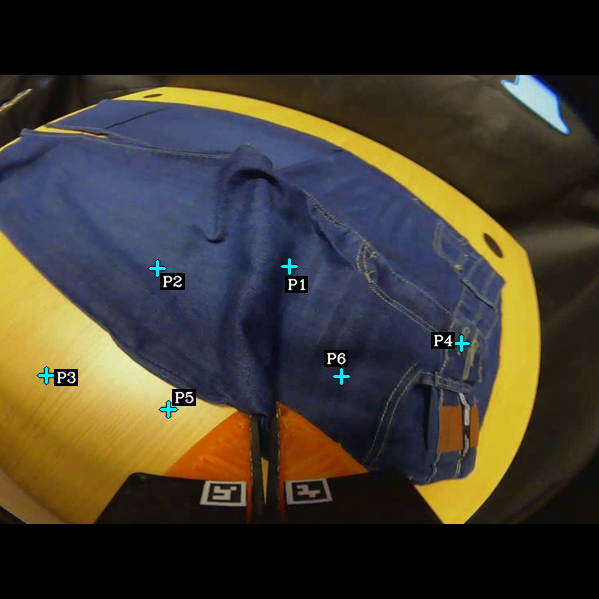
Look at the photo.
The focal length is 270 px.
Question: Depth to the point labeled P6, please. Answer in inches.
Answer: Around 6.4 inches.

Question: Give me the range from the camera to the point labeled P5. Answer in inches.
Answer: Around 5.3 inches.

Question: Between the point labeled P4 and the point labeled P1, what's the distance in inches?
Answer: Around 6.7 inches.

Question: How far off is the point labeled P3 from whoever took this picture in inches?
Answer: Around 4.4 inches.

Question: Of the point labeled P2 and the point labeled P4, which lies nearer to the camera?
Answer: The point labeled P2.

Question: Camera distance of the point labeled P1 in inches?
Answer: Around 7.6 inches.

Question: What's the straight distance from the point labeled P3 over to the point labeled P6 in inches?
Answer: Around 8.3 inches.

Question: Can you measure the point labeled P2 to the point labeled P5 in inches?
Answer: Around 4.4 inches.

